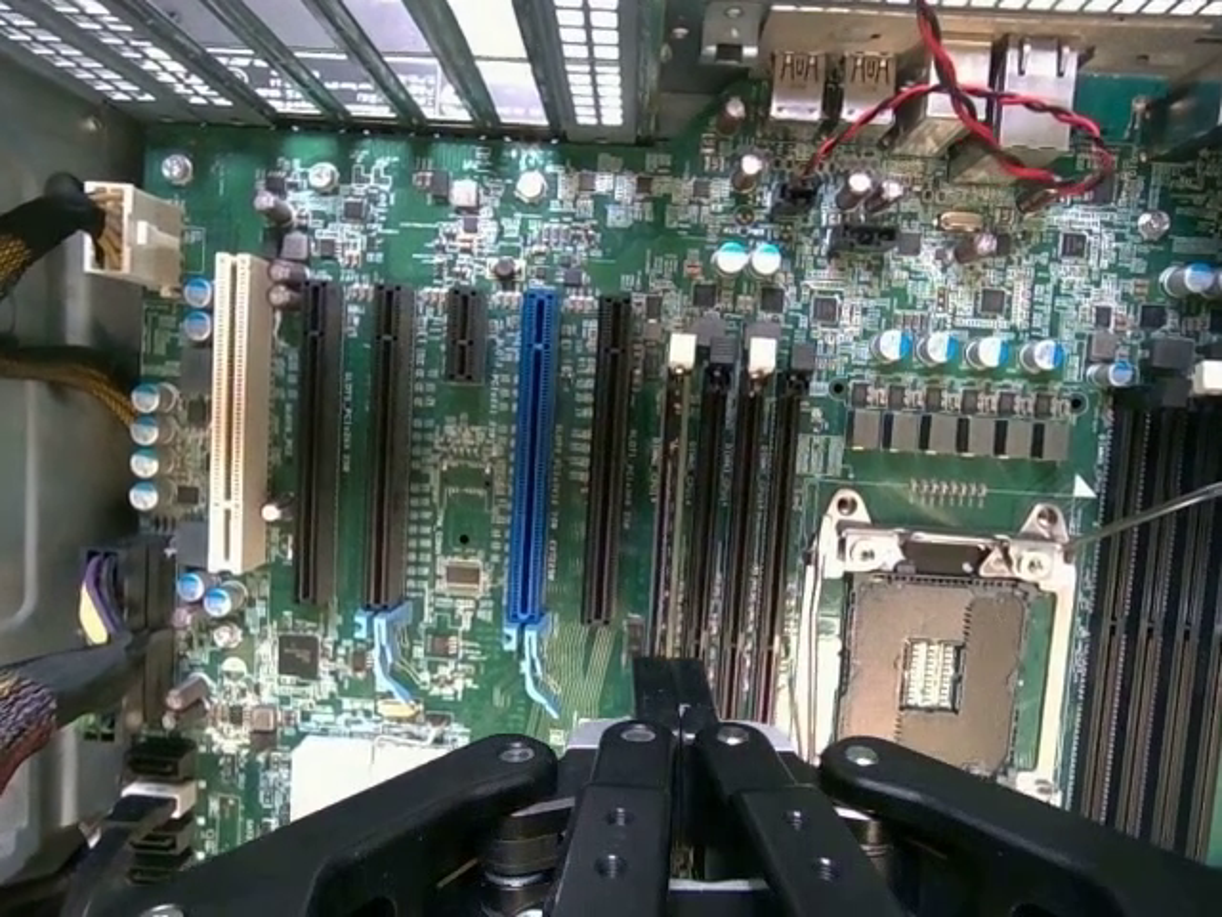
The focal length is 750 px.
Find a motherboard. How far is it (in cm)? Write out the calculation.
Pixel: (510, 421)
Edge pixels: (133, 489), (1109, 430)
Size in pixels = sqrt((1109 - 133)^2 + (489 - 430)^2) = 978 px
Physical size: about 27.3 cm
Distance from the camera = focal length * physical size / size in pixels = 750 * 27.3 / 978 = 20.9 cm
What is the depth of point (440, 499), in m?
0.215
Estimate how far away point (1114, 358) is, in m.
0.206
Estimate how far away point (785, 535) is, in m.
0.210
